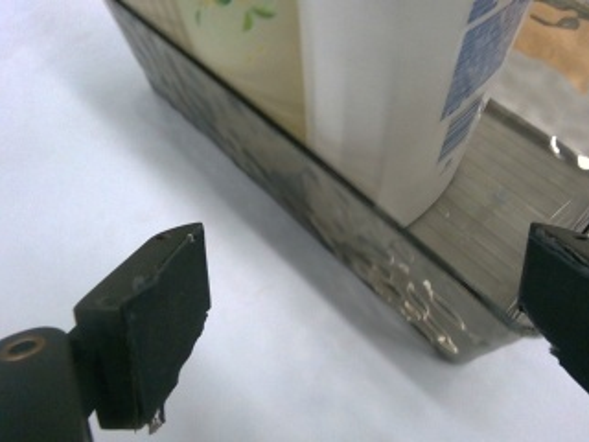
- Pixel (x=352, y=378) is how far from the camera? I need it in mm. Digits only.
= 181
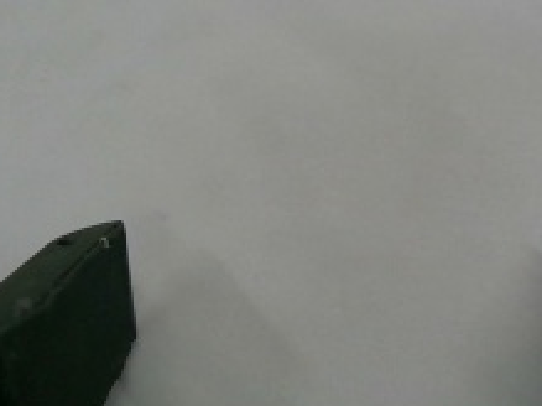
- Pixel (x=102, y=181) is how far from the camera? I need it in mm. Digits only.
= 118
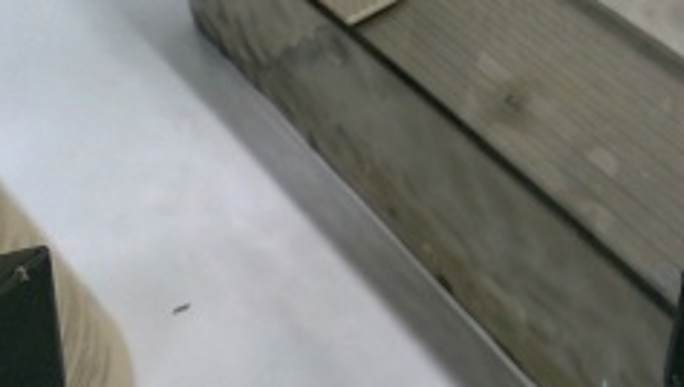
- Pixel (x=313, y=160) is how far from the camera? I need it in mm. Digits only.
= 243
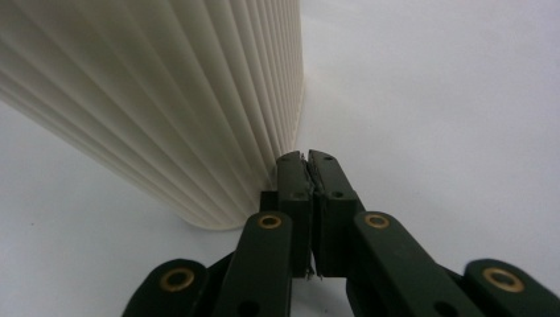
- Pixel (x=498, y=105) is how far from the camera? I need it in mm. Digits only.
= 128
